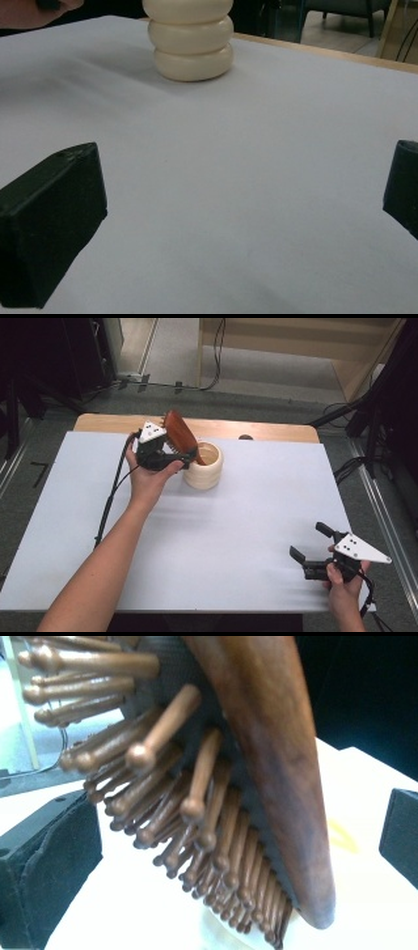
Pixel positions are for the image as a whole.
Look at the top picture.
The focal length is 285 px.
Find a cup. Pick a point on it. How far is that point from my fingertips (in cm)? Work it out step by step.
Where the fingertips would meet: pixel (246, 173), depth ≈ 11.2 cm
Cup: pixel (190, 45), depth ≈ 31.4 cm
Ahead = object depth − fingertip depth = 31.4 − 11.2 = 20.2 cm
Right of the fingertips ≈ -4.7 cm
Down from the fingertips ≈ -13.0 cm
Distance = √(ahead² + right² + down²) = √(20.2² + (-4.7)² + (-13.0)²) = 24.5 cm
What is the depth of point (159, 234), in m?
0.168
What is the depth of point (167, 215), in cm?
18.0
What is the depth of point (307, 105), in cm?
29.3
